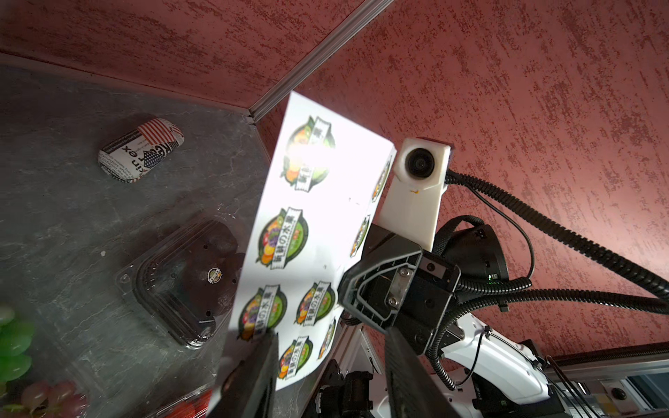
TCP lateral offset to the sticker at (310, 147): left by 0.3 inches
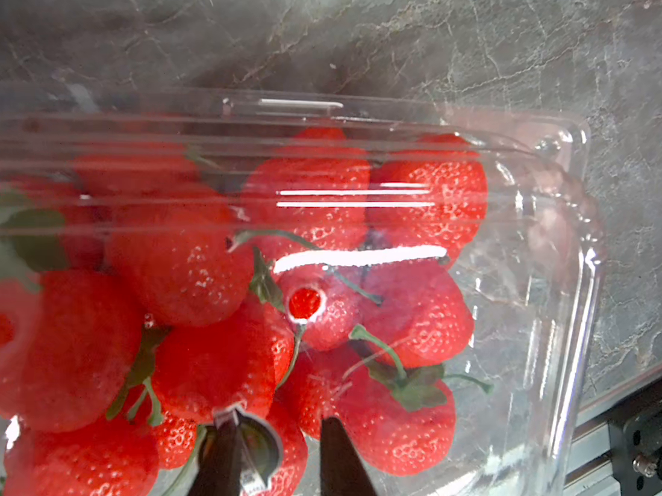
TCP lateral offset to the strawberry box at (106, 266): left by 1.9 inches
